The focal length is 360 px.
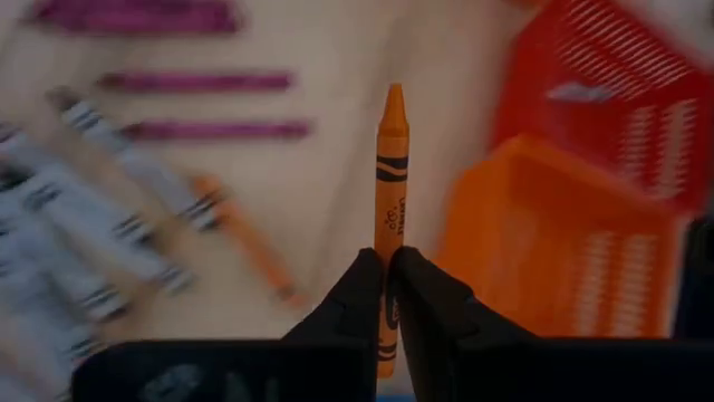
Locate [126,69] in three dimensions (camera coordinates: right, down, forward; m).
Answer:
(-0.112, -0.065, 0.172)

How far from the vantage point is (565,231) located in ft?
0.90

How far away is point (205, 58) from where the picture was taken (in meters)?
0.19

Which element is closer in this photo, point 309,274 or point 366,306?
point 366,306

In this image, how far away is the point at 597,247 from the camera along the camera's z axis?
271 mm

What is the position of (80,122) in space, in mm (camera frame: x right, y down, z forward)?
(-128, -38, 164)

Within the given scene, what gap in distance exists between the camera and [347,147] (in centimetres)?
21.6

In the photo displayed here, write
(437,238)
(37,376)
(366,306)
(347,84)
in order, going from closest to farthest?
1. (366,306)
2. (37,376)
3. (347,84)
4. (437,238)

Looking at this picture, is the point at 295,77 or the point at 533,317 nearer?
the point at 295,77

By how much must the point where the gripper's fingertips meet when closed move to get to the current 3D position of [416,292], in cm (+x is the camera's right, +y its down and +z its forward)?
(0.2, 0.0, -3.2)

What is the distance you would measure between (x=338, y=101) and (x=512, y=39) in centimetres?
14.9

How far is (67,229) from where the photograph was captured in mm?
163

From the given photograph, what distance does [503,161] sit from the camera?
0.19 m

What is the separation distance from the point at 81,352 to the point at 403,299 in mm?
159

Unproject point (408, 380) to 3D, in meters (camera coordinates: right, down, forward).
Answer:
(0.032, 0.112, 0.230)

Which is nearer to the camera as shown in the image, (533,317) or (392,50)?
(392,50)

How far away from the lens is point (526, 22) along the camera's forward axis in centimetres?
27.1

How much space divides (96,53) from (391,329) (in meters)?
0.18

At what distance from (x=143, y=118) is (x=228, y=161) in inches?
1.73

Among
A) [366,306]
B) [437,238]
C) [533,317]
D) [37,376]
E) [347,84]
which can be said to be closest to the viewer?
[366,306]

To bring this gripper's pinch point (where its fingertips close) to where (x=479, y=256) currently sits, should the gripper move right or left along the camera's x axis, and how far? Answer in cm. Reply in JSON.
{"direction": "right", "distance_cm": 5.0}

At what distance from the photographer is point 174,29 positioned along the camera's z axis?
180mm

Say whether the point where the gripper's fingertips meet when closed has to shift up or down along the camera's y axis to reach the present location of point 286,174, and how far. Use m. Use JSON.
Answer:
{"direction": "up", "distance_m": 0.036}

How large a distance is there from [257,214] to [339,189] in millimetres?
50

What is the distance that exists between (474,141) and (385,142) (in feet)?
0.59

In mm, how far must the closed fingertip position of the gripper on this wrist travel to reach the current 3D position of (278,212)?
107

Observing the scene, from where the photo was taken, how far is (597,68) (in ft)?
0.89
